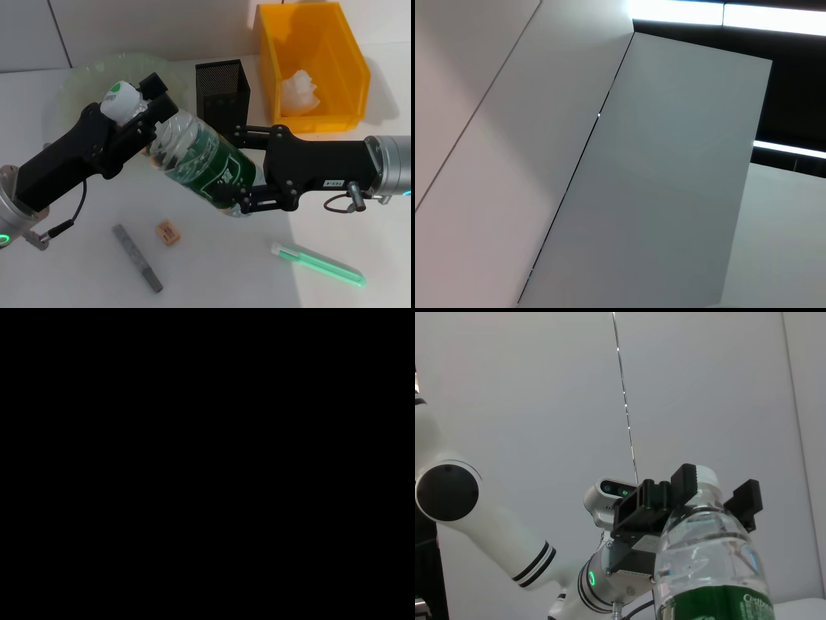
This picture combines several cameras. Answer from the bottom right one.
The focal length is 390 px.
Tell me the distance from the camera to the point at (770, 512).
0.837 m
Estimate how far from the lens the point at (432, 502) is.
0.421 m
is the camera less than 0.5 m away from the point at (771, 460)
nope
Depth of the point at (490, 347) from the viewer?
0.780 m
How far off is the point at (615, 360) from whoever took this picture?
0.812 m
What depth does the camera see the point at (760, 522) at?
0.834 m
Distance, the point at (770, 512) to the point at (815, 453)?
0.153 m
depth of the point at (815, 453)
0.804 m
